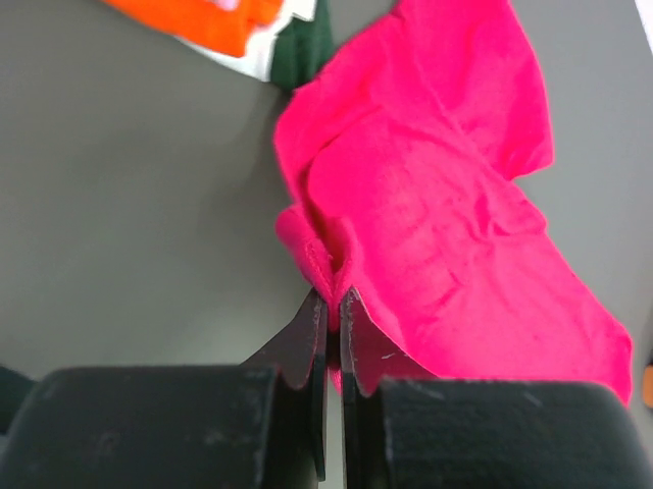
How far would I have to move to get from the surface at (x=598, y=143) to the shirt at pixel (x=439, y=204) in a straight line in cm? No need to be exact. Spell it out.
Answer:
twenty-nine centimetres
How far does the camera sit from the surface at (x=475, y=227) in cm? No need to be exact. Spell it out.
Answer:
thirty-eight centimetres
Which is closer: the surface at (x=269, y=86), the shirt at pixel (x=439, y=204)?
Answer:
the surface at (x=269, y=86)
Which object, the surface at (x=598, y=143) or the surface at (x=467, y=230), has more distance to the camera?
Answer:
the surface at (x=598, y=143)
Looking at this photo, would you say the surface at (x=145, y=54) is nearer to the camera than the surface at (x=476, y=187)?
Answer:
yep
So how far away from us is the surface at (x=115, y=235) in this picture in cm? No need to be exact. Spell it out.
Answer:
twenty-three centimetres
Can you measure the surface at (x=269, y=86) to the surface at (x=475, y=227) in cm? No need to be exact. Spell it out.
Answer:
twenty-three centimetres
